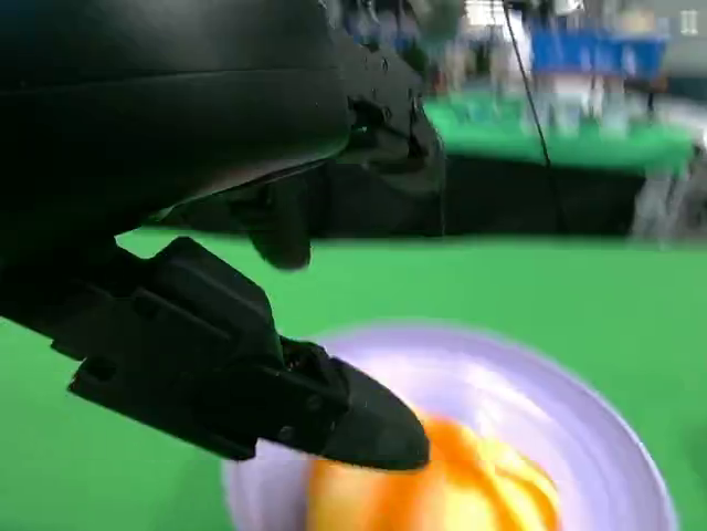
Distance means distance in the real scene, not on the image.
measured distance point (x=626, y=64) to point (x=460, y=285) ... 67.6 cm
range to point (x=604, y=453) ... 21.7 cm
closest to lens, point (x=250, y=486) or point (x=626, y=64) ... point (x=250, y=486)
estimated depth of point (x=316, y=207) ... 81.2 cm
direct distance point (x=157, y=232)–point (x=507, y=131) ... 60.9 cm
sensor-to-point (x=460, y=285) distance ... 40.7 cm
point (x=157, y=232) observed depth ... 53.5 cm
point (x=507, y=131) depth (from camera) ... 78.5 cm
